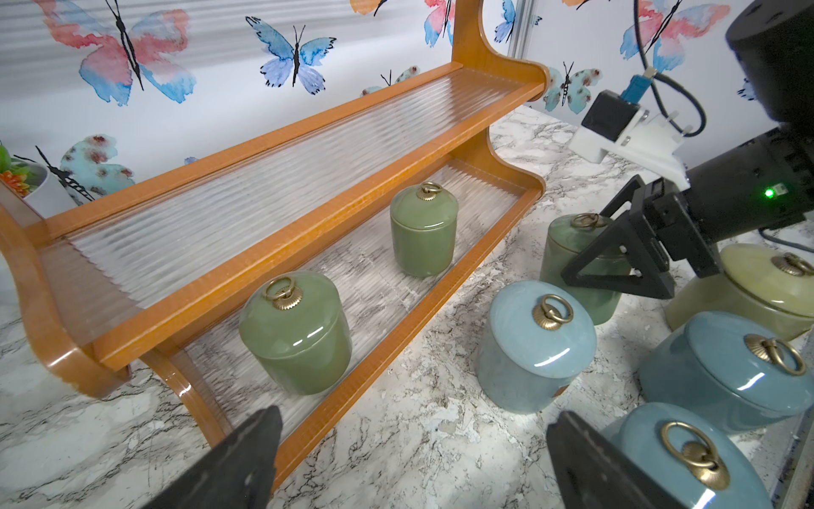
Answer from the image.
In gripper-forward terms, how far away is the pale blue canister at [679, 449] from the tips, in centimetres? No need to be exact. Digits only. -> 4
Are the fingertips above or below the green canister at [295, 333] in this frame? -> below
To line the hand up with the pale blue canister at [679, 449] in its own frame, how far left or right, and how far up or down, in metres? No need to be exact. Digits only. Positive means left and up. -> [-0.15, -0.08]
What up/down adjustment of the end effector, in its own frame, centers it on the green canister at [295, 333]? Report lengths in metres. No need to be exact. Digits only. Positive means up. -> -0.05
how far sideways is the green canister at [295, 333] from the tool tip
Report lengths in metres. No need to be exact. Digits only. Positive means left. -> 0.08
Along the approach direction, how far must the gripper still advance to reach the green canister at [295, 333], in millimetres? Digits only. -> 95
